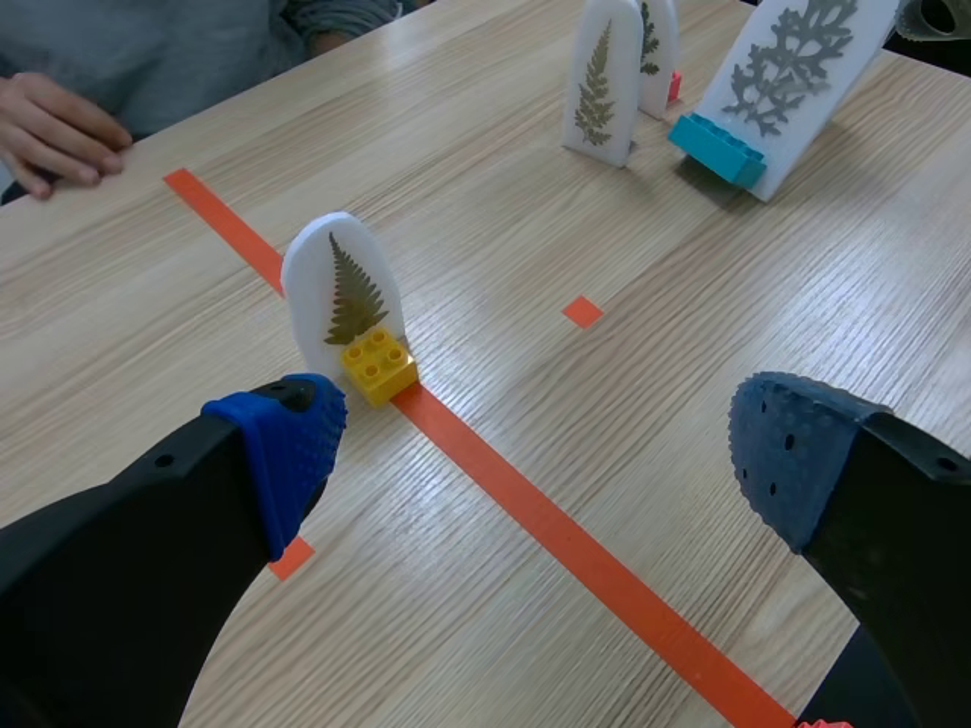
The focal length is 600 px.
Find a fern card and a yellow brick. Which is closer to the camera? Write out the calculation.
Fern card: at (604, 67), depth ≈ 40.7 cm
Yellow brick: at (380, 364), depth ≈ 33.1 cm
Depths: 33.1 < 40.7
Closer to the camera: yellow brick
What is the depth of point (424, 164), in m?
0.466
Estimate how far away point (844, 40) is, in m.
0.371
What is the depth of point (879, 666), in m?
0.252
